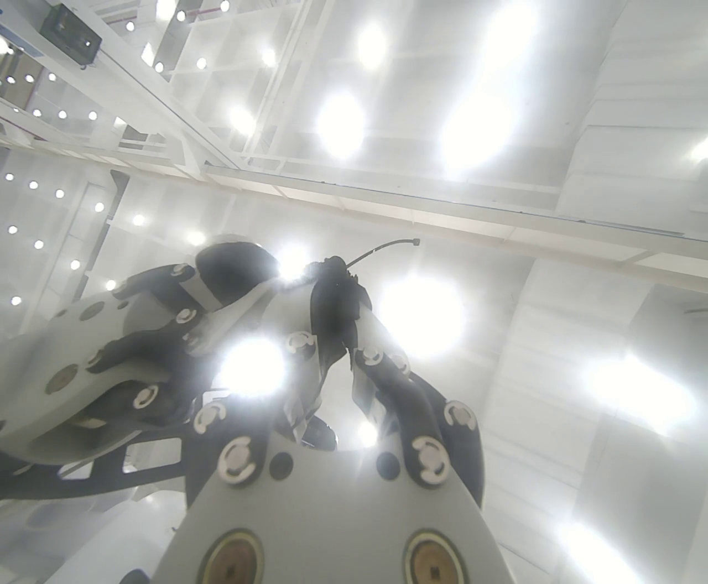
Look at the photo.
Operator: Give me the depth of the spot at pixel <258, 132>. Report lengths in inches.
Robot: It's about 317 inches away.
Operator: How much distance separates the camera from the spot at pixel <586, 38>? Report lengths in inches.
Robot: Roughly 237 inches.
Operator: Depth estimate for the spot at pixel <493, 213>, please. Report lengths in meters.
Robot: 5.11 meters.
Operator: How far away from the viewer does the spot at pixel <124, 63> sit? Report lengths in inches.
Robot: Somewhere near 213 inches.
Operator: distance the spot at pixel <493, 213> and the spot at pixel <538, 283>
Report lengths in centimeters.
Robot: That's roughly 196 centimeters.
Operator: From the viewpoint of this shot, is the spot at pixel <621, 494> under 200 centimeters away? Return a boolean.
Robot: False
